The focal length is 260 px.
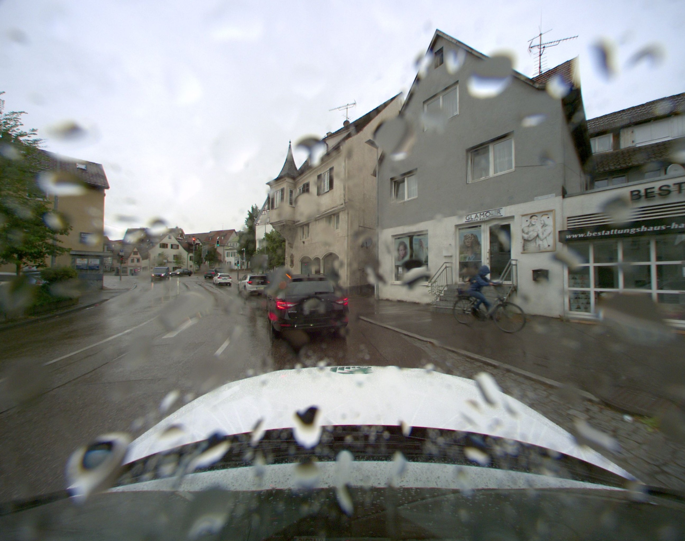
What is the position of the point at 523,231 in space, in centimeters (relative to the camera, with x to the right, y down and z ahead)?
(582, -124, 847)

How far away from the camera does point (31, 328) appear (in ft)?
26.0

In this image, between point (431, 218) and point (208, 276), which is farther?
point (208, 276)

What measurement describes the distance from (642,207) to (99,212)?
32.3 m

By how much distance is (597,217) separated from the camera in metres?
7.24

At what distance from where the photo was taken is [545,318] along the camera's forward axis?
7.85 meters

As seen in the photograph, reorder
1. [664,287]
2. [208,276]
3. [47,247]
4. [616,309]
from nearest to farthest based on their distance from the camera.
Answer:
[664,287] → [616,309] → [47,247] → [208,276]

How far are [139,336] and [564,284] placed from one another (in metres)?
11.7

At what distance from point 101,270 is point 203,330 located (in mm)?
22238

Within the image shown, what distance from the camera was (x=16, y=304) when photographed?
8565 mm

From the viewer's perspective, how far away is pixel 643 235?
6.24 m

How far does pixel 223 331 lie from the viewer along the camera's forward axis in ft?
22.2

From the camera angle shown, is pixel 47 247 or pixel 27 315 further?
pixel 47 247

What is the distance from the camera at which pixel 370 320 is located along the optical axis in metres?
7.61

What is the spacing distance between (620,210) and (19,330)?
17724 mm

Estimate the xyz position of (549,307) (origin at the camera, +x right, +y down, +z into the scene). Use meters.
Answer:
(6.26, 1.19, 7.94)

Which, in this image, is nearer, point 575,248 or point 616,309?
point 616,309

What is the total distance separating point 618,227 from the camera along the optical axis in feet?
21.2

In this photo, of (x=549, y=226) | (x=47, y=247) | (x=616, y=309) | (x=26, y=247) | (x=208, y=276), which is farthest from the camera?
(x=208, y=276)

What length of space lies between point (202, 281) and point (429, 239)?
41.1m

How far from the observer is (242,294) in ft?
57.3

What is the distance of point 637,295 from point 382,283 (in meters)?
8.74

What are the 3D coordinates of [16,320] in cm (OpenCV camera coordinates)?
(-1116, 170, 865)
